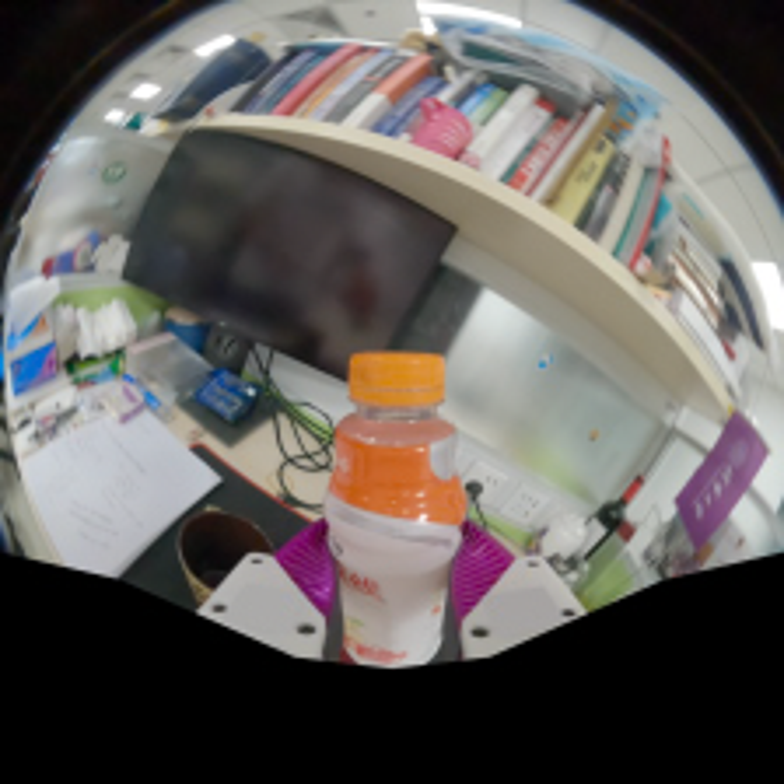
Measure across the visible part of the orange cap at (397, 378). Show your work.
Physical size: about 1.6 cm
Opposite edges: (397, 355), (397, 404)
Size in the image = 404 - 355 = 49 px
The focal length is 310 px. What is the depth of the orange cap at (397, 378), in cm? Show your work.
Distance from the camera = focal length * physical size / size in the image = 310 * 1.6 / 49 = 10.1 cm
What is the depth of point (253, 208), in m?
0.39
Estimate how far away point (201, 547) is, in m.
0.22
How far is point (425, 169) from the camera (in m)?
0.28
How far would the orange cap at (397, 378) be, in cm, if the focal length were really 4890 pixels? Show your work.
Distance from the camera = focal length * physical size / size in the image = 4890 * 1.6 / 49 = 159.7 cm
